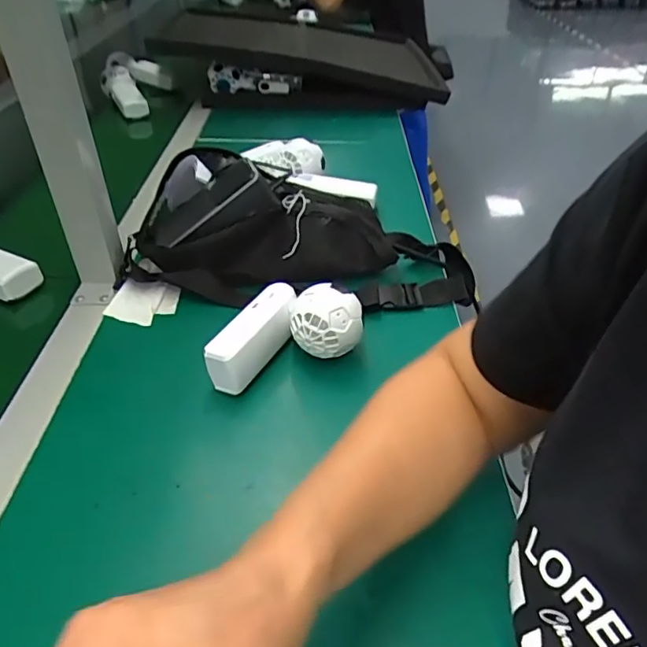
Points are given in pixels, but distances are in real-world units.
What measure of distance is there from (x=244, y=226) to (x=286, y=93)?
2.121 ft

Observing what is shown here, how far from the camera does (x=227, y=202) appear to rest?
53.1cm

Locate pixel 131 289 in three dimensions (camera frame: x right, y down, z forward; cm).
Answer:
(-19.5, -3.5, 54.6)

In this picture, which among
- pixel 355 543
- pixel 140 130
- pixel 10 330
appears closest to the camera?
pixel 355 543

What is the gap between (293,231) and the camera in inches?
21.75

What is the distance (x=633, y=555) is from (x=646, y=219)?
0.127 metres

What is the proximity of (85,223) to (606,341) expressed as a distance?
0.485 metres

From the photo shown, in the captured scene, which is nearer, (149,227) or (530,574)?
(530,574)

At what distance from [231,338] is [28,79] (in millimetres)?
256

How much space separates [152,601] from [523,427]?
25.0 cm

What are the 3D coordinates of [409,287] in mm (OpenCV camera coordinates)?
(88, -37, 549)

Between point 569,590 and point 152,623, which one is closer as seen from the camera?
point 152,623

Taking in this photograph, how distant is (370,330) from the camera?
1.755 ft

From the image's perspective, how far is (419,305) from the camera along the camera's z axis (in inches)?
21.25

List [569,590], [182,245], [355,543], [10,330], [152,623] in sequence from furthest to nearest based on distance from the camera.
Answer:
[10,330]
[182,245]
[355,543]
[569,590]
[152,623]

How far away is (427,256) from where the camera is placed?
587mm

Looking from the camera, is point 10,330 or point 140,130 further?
point 140,130

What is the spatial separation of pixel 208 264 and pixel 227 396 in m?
0.153

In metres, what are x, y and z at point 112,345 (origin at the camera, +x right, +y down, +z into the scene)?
(-0.196, 0.021, 0.501)

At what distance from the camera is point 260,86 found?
106.9cm

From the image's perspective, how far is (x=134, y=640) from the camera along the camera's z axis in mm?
170

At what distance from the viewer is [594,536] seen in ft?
0.658

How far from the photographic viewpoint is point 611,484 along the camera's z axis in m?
0.199
